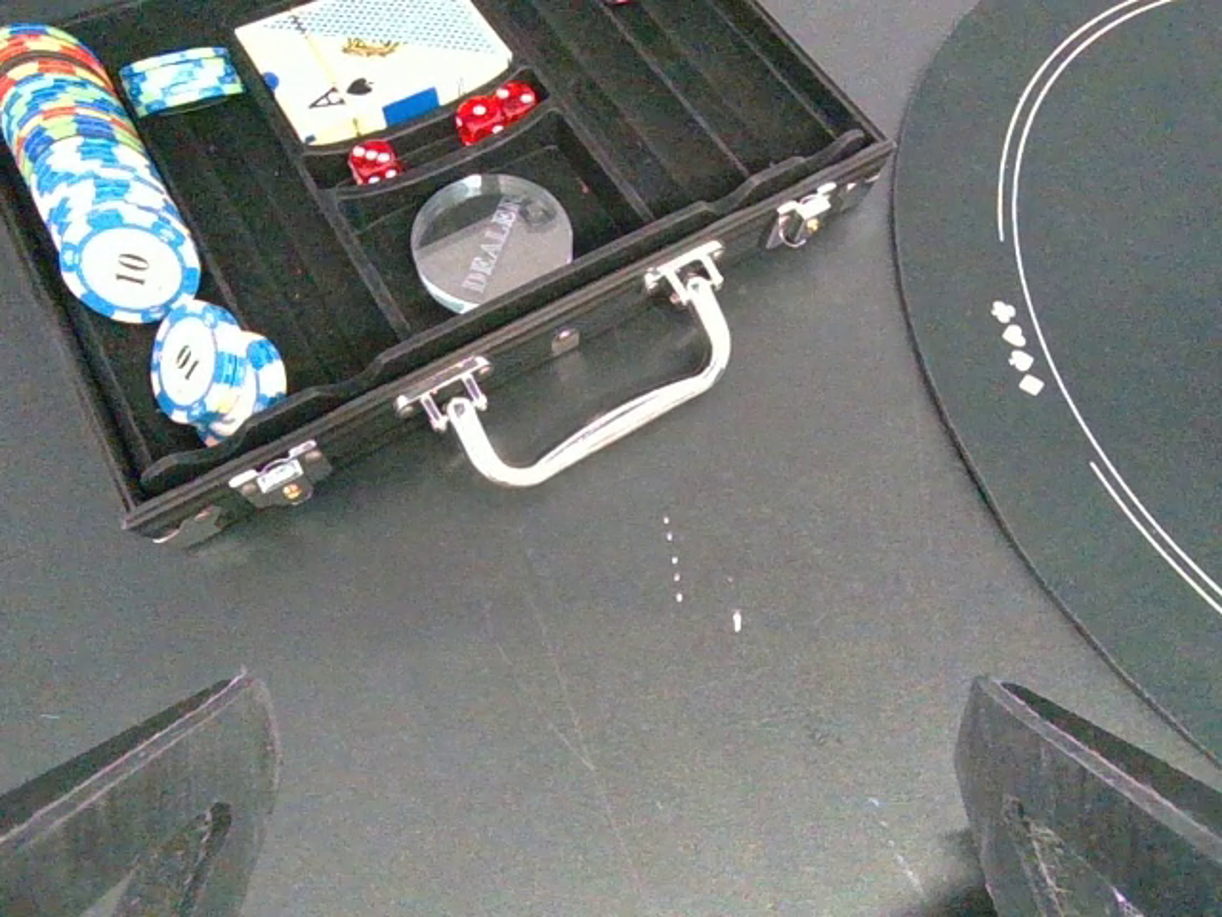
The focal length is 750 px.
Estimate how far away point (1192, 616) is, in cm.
25.4
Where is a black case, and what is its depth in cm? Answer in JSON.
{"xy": [694, 144], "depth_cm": 30.5}
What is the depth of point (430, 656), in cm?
23.6
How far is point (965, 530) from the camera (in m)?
0.263
